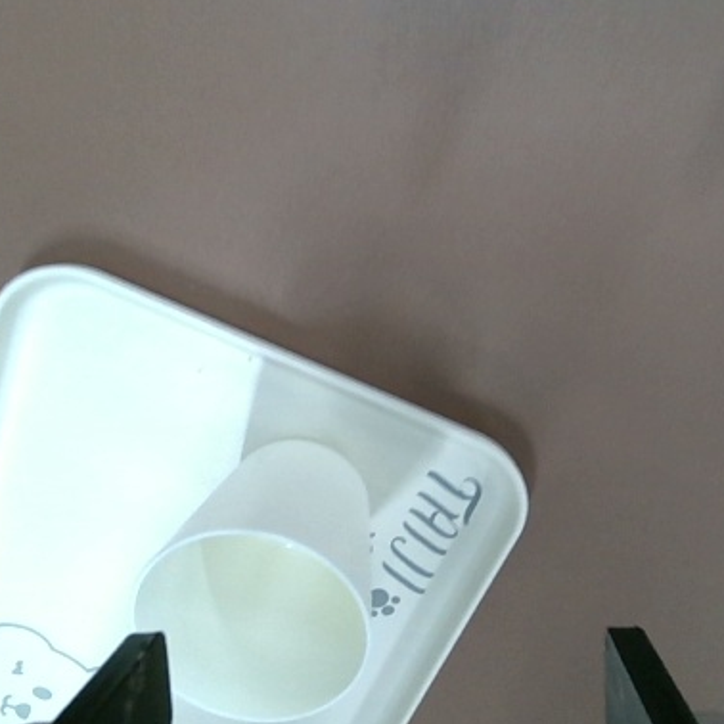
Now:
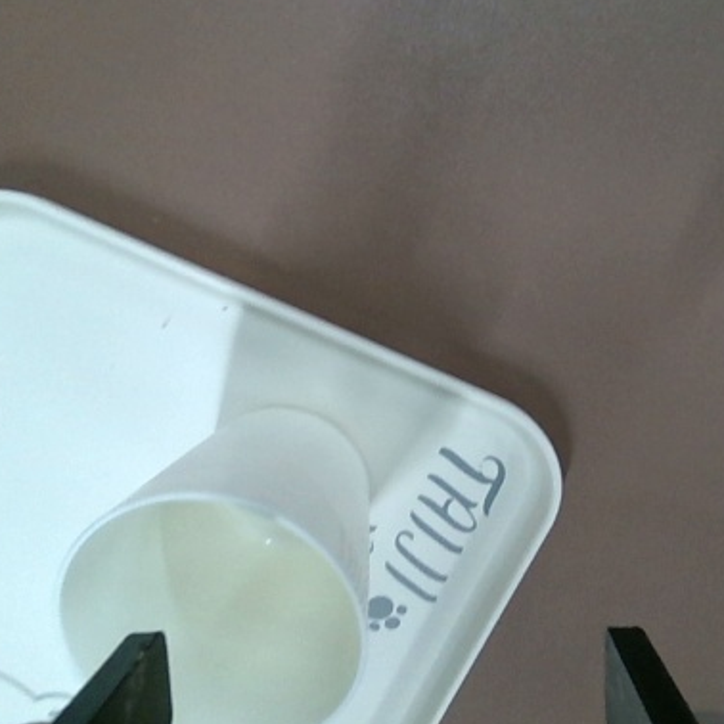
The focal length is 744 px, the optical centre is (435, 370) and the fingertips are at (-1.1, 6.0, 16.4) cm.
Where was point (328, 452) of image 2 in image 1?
[336, 480]
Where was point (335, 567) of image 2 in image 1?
[341, 577]
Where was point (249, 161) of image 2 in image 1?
[270, 239]
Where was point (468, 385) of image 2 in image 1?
[450, 423]
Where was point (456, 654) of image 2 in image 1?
[442, 635]
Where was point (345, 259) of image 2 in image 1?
[349, 319]
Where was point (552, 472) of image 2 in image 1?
[519, 491]
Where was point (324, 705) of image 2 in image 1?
[336, 683]
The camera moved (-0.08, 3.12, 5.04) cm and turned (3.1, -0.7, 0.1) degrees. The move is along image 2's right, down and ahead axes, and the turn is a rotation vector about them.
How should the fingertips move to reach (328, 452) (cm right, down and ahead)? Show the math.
Same point in image 1: (336, 480)
Lens distortion: small
Corrected for the turn = (336, 480) rotated by (-3.1, 0.7, -0.1) degrees = (345, 521)
Parallax in y = 521 - 452 = 69 px
Pixels from centre = 521 - 370 = 151 px
Depth = (focal length * move down - pixels from centre * move ahead) / parallax = (744 * 3.12 - 151 * 5.04) / 69 = (2321.28 - 761.04) / 69 = 1560.24 / 69 = 22.6 cm
Right of the camera = (x - centre x) * depth / focal length = (328 - 435) * 22.6 / 744 = -3.3 cm
Down from the camera = (y - centre y) * depth / focal length = (452 - 370) * 22.6 / 744 = 2.5 cm
Offset = (right, down, depth) - fingertips = (-3.3, 2.5, 22.6) - (-1.1, 6.0, 16.4) = (-2.2, -3.5, 6.2) cm
Between the fingers? no
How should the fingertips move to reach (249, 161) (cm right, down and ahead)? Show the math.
Same point in image 1: (270, 239)
Lens distortion: small
Corrected for the turn = (270, 239) rotated by (-3.1, 0.7, -0.1) degrees = (281, 281)
Parallax in y = 281 - 161 = 120 px
Pixels from centre = 281 - 370 = -89 px
Depth = (focal length * move down - pixels from centre * move ahead) / parallax = (744 * 3.12 - (-89) * 5.04) / 120 = (2321.28 - (-448.56)) / 120 = 2769.84 / 120 = 23.1 cm
Right of the camera = (x - centre x) * depth / focal length = (249 - 435) * 23.1 / 744 = -5.8 cm
Down from the camera = (y - centre y) * depth / focal length = (161 - 370) * 23.1 / 744 = -6.5 cm
Offset = (right, down, depth) - fingertips = (-5.8, -6.5, 23.1) - (-1.1, 6.0, 16.4) = (-4.7, -12.5, 6.7) cm
Between the fingers? no
